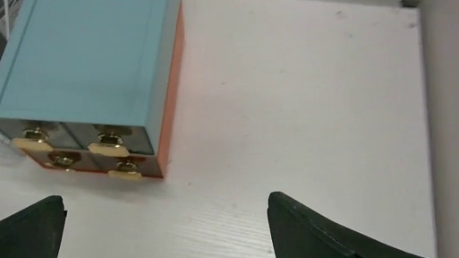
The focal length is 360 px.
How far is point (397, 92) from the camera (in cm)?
46.7
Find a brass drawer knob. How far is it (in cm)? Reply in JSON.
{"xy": [109, 146], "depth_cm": 33.6}
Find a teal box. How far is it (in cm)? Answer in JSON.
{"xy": [81, 79], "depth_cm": 34.1}
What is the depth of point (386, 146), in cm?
43.9
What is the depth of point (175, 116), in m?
0.48
